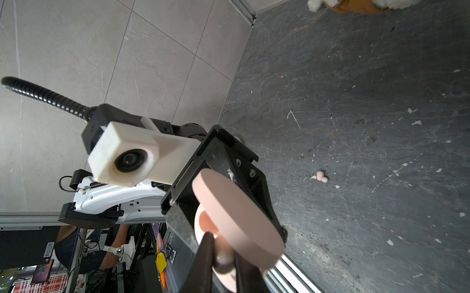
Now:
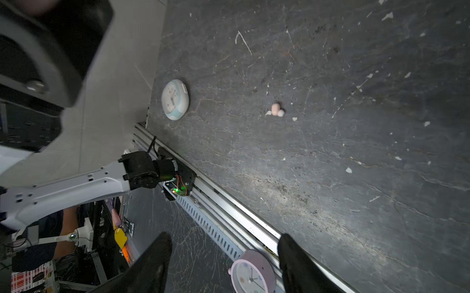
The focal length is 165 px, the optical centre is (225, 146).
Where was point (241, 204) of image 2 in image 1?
[284, 254]
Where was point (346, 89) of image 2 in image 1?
[383, 171]
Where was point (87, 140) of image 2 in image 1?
hidden
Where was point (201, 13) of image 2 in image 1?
[260, 92]
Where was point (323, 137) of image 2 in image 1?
[364, 207]
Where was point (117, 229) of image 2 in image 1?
[159, 253]
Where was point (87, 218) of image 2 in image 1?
[132, 237]
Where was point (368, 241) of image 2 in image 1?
out of view
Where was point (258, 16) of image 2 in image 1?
[307, 103]
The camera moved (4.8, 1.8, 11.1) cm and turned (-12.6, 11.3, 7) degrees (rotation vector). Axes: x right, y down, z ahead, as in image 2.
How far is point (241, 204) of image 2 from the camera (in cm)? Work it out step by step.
Same point in image 1: (284, 254)
Lens distortion: small, but non-square pixels can throw off triangulation
Depth by eye ≈ 37.4 cm
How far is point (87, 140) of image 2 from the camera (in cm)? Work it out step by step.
Same point in image 1: hidden, so can't triangulate
Depth by eye ≈ 60.5 cm
